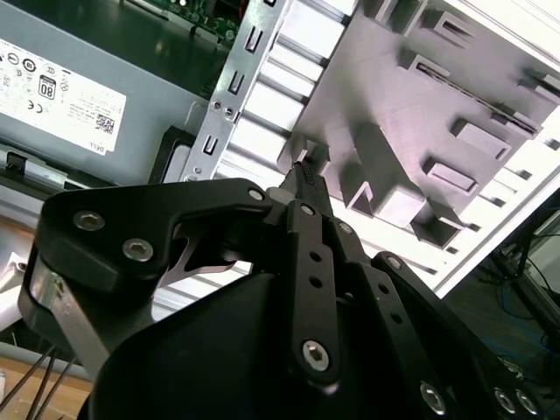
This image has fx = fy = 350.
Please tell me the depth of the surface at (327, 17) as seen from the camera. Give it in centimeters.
The surface at (327, 17) sits about 30.5cm away.
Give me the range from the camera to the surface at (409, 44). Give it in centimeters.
Somewhere near 30.8cm.
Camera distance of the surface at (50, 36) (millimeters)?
178mm from the camera.
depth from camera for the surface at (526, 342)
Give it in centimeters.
Around 173.1cm.
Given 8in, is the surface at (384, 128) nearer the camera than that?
No.
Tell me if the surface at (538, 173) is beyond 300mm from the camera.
Yes.
